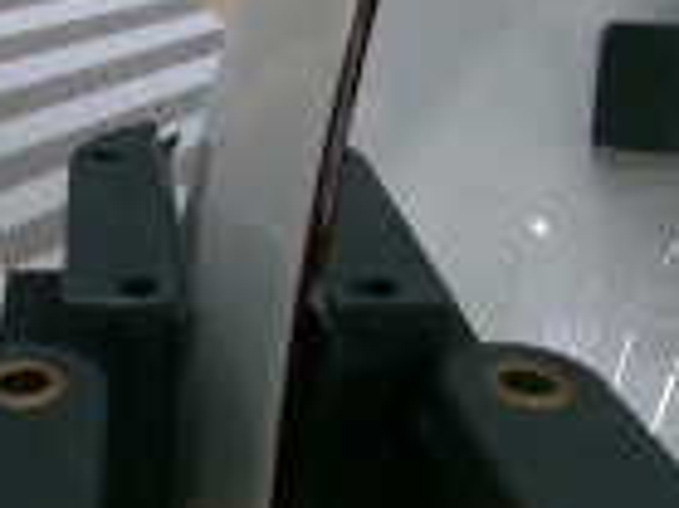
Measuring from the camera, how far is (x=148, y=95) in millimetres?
365

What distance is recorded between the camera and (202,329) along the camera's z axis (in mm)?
85

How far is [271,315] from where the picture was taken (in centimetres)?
7.8

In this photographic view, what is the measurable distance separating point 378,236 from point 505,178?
0.115 metres

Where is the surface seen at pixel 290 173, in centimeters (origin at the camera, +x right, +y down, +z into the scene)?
(-0.4, -0.6, 8.0)

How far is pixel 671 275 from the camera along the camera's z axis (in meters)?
0.215

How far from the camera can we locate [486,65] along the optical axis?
0.191m

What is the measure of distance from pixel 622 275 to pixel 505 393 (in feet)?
0.480

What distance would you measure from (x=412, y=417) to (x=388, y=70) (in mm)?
104

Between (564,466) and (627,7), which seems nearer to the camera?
(564,466)

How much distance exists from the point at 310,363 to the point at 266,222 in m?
0.011

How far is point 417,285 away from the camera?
78 mm

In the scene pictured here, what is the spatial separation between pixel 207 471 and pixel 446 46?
11.6cm

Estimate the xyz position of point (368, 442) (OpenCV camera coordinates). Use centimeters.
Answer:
(0.2, 1.3, 7.8)

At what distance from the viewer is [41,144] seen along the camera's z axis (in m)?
0.309

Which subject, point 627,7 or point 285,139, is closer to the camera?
point 285,139

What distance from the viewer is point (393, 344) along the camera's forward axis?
7.6 centimetres

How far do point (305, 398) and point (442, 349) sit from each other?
0.033ft

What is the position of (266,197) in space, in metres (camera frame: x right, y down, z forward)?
(-0.006, -0.004, 0.082)

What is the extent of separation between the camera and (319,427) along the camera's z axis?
78mm
